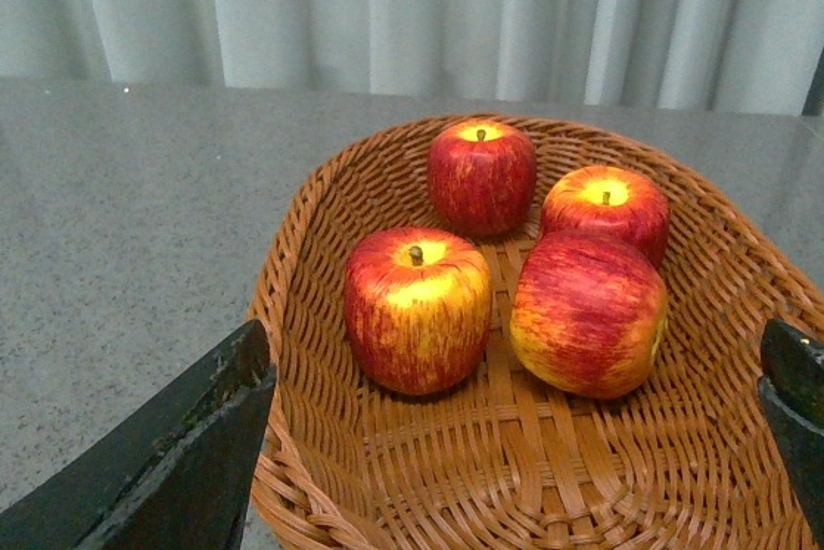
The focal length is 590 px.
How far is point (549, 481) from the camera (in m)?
0.232
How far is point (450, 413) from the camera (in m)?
0.259
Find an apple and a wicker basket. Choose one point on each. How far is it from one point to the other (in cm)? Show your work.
Apple: at (591, 300), depth: about 23.7 cm
Wicker basket: at (503, 462), depth: about 23.9 cm
Difference in the image plane: about 7.6 cm
Depth difference = 23.9 - 23.7 = 0.2 cm
Straight-line distance = sqrt(difference in the image plane^2 + depth difference^2) = sqrt(7.6^2 + 0.2^2) = 7.6 cm
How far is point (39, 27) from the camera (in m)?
0.657
